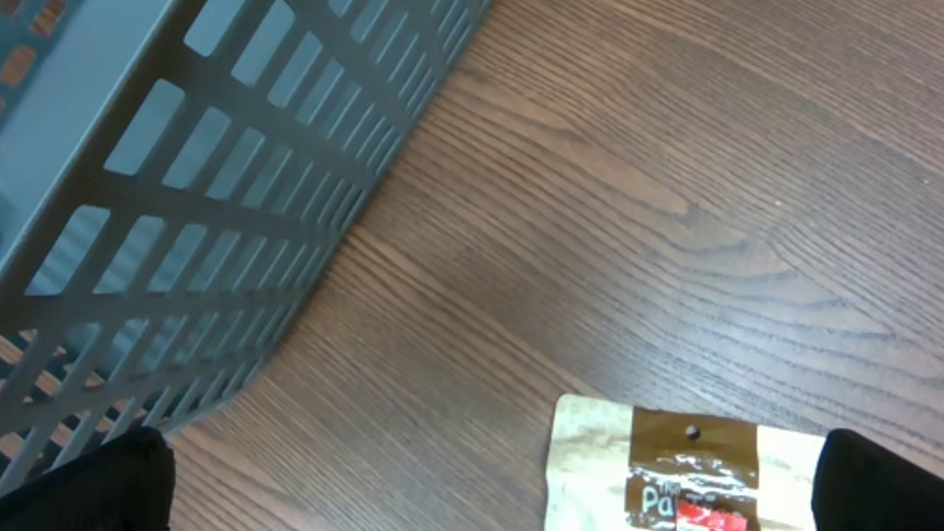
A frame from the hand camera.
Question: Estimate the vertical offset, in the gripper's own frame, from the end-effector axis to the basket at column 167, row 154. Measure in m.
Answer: Move 0.025 meters up.

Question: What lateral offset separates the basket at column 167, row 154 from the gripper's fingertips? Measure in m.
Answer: From here, 0.083 meters left.

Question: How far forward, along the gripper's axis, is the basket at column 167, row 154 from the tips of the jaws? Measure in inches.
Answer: Roughly 3.2 inches ahead of the tips.

